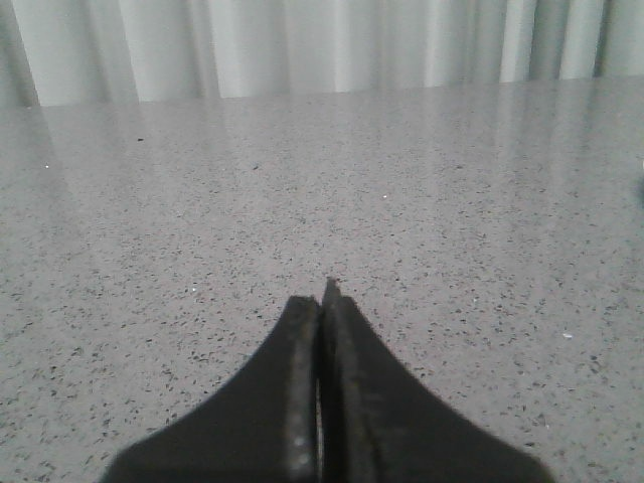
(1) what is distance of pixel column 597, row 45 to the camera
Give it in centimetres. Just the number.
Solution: 70.7
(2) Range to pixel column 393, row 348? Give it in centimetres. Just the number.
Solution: 22.3
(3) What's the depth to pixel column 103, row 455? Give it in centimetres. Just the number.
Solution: 18.2
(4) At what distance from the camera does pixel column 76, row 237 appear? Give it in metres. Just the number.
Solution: 0.345
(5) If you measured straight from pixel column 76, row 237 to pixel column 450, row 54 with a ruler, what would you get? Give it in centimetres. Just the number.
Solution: 56.4
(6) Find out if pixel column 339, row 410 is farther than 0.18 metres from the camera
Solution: no
